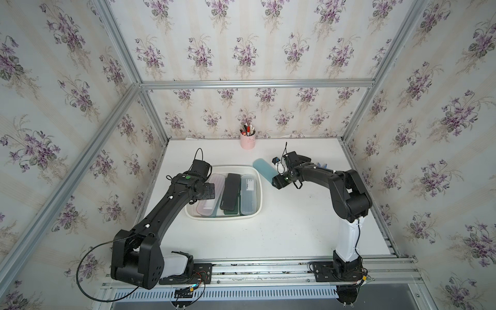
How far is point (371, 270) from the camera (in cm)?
77.0
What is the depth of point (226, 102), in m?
1.08
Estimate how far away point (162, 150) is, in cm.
122.5
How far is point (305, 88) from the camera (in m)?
1.03
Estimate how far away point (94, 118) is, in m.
0.71
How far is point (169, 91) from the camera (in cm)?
100.9
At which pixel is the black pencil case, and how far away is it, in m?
(231, 186), 0.955 m
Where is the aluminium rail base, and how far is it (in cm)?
(233, 280), 73.4 cm
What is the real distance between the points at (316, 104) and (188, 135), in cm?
82.1
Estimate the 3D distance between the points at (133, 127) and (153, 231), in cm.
70.5
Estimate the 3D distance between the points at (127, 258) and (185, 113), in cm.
84.5
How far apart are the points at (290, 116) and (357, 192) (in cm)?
70.2
